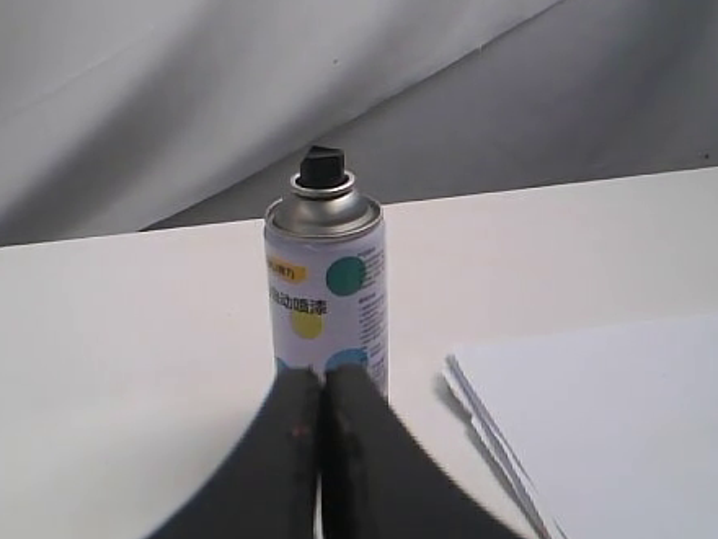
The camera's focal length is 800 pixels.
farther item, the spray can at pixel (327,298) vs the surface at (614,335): The surface at (614,335)
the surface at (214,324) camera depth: 54.9 cm
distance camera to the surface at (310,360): 40.3 cm
